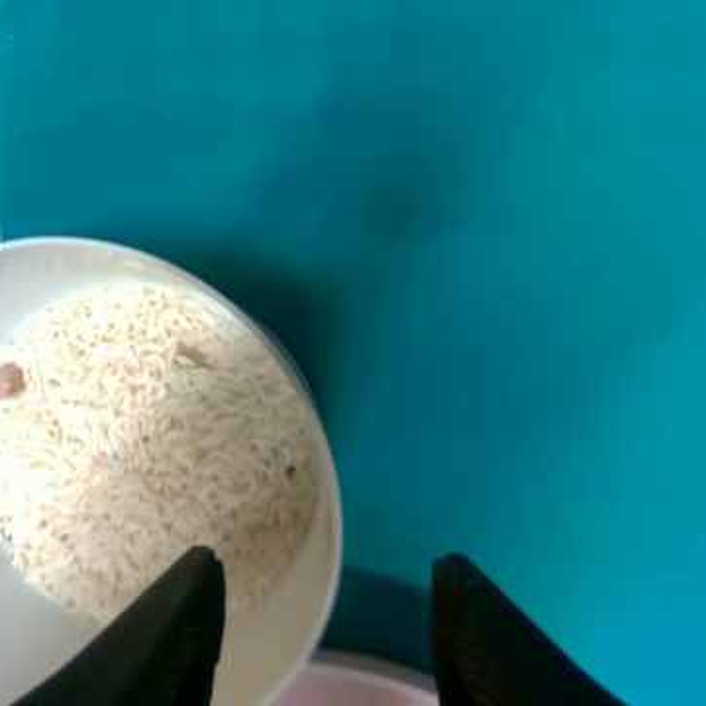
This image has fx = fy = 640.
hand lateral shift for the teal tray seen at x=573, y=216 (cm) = right by 6
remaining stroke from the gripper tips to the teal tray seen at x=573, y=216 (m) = 0.09
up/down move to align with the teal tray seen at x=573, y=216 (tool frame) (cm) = up by 3
